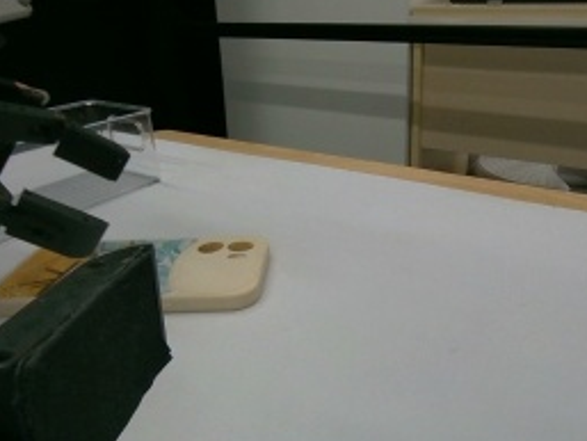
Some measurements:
Query: Tell me the distance from the camera to the surface at (576, 67).
Result: I'd estimate 1.223 m.
Query: Say the depth of the surface at (579, 215).
Result: It's about 0.384 m away.
Query: Can you tell how far the surface at (284, 398) is from the camera?
Result: That's 0.234 m.
Query: Given the surface at (508, 334) and the surface at (494, 268), return the one closer to the camera.
Result: The closer one is the surface at (508, 334).
Query: Tell me the distance from the camera to the surface at (553, 117).
Result: I'd estimate 1.311 m.
Query: The surface at (508, 334) to the surface at (494, 268), how far?
Result: roughly 0.072 m
